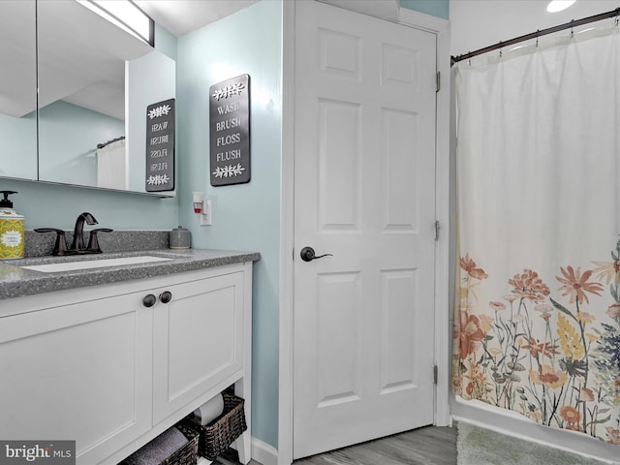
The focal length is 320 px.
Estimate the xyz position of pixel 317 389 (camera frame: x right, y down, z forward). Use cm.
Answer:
(4, 77, 155)

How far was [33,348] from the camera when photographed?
705 millimetres

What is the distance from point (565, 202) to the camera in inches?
59.1

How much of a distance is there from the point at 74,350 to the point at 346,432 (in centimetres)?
133

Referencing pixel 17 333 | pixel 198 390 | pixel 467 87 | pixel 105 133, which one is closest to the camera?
pixel 17 333

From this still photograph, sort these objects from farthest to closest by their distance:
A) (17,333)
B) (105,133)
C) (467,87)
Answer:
(467,87)
(105,133)
(17,333)

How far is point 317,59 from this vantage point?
4.98 feet

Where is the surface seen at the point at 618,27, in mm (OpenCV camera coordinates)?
(1353, -898, 1386)

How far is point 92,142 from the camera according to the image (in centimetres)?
142

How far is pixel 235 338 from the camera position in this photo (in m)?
1.41

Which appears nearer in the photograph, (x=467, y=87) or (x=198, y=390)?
(x=198, y=390)

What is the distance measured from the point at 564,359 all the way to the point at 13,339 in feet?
6.74

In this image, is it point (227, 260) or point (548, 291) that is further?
point (548, 291)

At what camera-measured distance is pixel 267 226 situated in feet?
4.94

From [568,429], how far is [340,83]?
1977mm

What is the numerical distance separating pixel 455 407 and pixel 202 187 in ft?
6.23

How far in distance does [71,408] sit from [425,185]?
170cm

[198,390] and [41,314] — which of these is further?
[198,390]

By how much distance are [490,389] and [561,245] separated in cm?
83

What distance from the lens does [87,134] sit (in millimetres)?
1399

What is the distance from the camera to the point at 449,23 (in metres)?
1.78

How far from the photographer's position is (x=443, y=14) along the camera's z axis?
5.90 ft

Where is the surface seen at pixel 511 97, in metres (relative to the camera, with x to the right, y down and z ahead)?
(1.04, -0.70, 1.63)
